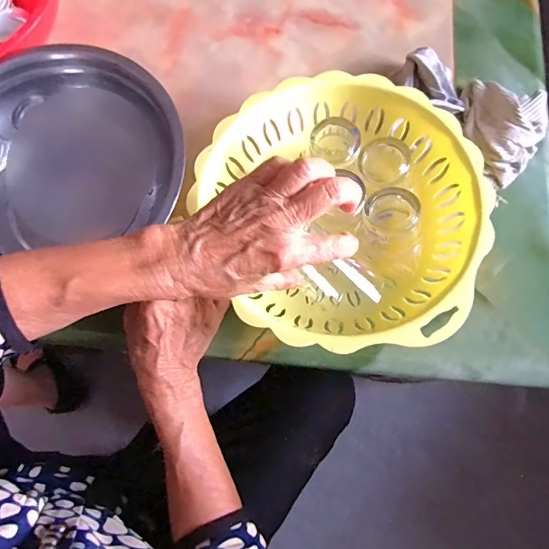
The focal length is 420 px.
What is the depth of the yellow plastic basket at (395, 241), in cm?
37.5
